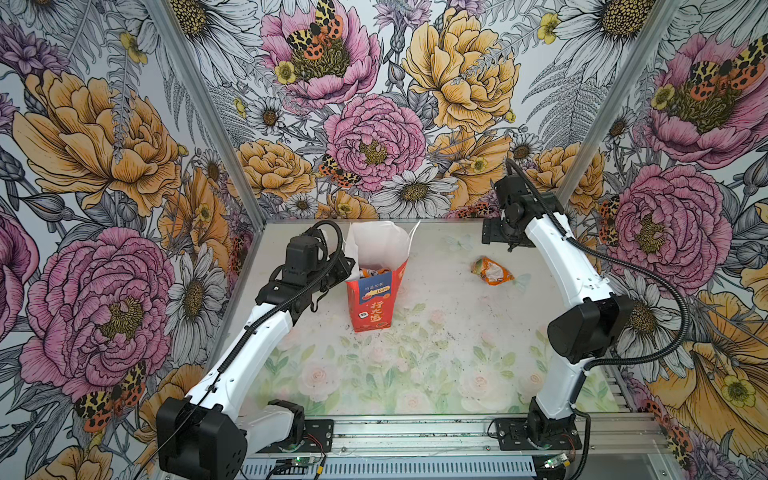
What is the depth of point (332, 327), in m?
0.946
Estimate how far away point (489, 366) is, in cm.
87.2
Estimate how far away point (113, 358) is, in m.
0.616
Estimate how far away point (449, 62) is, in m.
0.838
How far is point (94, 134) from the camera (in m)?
0.576
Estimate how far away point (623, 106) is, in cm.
87.9
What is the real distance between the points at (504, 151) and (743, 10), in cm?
55.8
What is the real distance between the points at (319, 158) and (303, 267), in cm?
58.8
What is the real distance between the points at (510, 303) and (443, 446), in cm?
49.3
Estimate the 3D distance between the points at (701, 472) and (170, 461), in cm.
103.4
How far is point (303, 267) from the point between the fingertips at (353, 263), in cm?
21.7
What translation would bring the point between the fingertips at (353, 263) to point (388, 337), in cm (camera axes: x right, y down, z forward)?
8.9, 23.2, 12.4
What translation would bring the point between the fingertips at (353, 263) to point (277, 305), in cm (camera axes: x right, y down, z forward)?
-9.9, 6.1, -26.6
